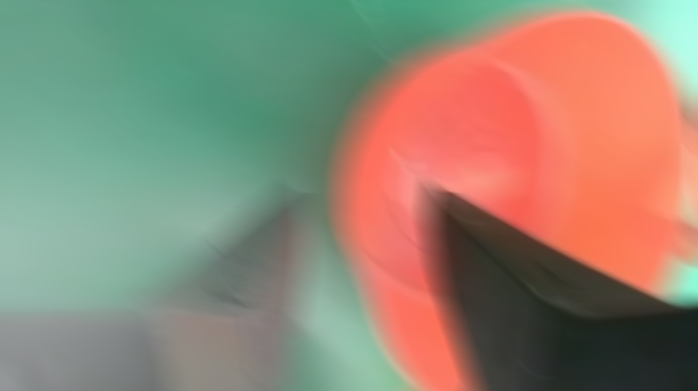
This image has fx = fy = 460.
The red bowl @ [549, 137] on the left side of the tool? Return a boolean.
false
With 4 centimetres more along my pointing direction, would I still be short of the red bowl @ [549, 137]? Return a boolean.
true
